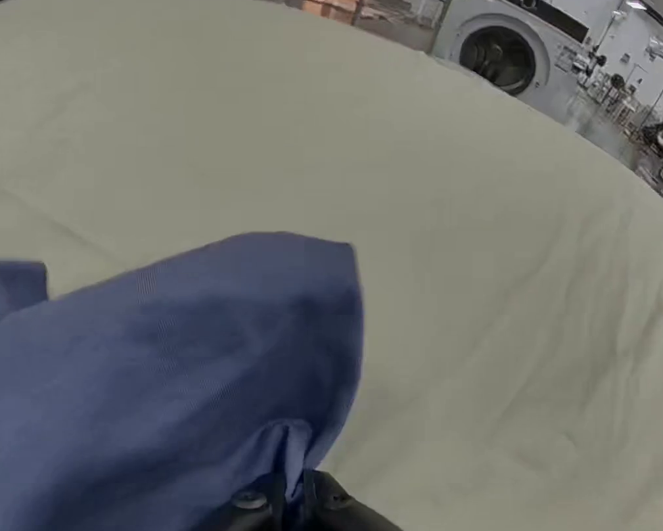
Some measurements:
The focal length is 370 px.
### Length of the straight line joining point (x=83, y=50) and point (x=520, y=269), in inches? Use a full sentence.
Point (x=520, y=269) lies at a distance from point (x=83, y=50) of about 17.4 in.

### Length of the straight line joining point (x=542, y=95) and point (x=443, y=102), in inches? Use a full sentence.
Point (x=443, y=102) lies at a distance from point (x=542, y=95) of about 56.8 in.

### Length of the straight line joining point (x=535, y=242) and point (x=167, y=20), in inches? Use a full sentence.
Point (x=167, y=20) lies at a distance from point (x=535, y=242) of about 19.4 in.

### How far is point (x=536, y=54) from me, looking through this camera, in inches? Tell me briefly.
From the lens, point (x=536, y=54) is about 51.6 in away.

### Point (x=535, y=242) closer than 7.5 in to the lens? Return a boolean.
False

### Quick one: depth of point (x=83, y=50), in inches? Use a full sentence.
From where the picture was taken, point (x=83, y=50) is about 11.6 in away.

